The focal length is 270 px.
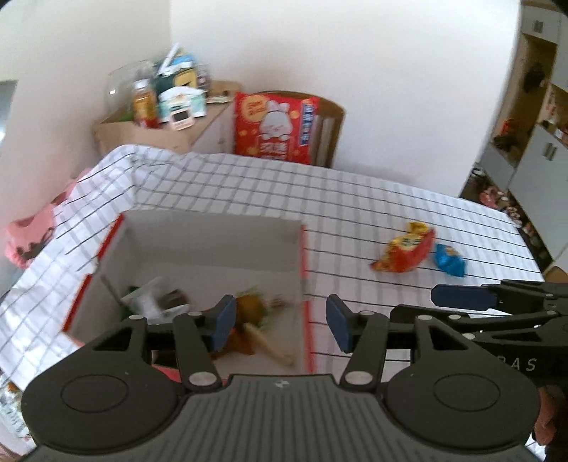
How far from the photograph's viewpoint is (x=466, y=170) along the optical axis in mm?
1192

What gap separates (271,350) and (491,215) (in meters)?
0.722

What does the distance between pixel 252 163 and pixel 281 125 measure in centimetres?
47.9

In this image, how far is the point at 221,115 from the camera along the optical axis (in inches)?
34.73

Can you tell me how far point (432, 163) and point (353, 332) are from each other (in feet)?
4.658

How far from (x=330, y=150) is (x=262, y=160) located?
604 millimetres

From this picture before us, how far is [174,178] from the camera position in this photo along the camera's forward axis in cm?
59.7

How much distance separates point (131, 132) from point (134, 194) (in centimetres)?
24.4

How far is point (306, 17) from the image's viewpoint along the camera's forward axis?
82.2cm

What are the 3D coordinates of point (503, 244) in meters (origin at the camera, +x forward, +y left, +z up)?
(0.519, -0.589, -0.022)

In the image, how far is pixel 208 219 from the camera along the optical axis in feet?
1.199

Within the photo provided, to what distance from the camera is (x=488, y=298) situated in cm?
14.1

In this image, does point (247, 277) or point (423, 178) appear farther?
point (423, 178)

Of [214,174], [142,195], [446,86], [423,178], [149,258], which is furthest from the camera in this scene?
[423,178]

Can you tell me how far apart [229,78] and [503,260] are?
1245mm

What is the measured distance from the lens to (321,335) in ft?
1.174

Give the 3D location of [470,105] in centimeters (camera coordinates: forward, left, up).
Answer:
(93.7, -93.3, 64.5)

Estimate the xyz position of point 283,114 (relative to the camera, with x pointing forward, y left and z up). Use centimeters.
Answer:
(102.3, -1.2, 50.3)

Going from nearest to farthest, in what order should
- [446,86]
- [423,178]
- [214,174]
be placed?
[214,174] < [446,86] < [423,178]

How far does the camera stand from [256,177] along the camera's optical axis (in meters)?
0.615

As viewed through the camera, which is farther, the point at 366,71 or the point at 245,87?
the point at 245,87

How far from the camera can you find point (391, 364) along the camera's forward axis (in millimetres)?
324

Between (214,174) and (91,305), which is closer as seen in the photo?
(91,305)
